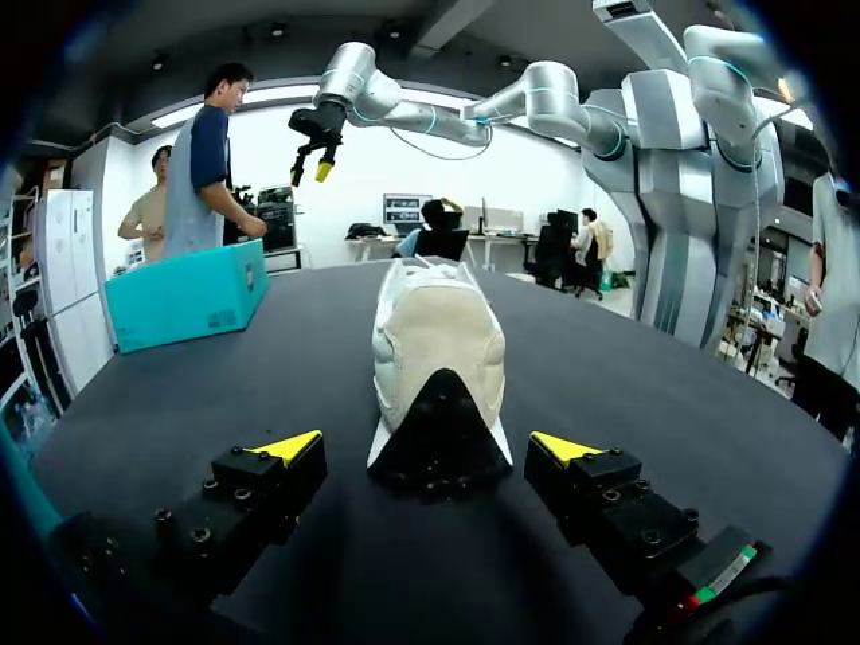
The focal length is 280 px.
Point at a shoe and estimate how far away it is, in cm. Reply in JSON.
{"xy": [440, 442], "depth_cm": 13.4}
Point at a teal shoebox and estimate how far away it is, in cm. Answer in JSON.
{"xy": [202, 294], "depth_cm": 34.9}
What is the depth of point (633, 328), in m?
0.400
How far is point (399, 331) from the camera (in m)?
0.134
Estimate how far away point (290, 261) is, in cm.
284.7
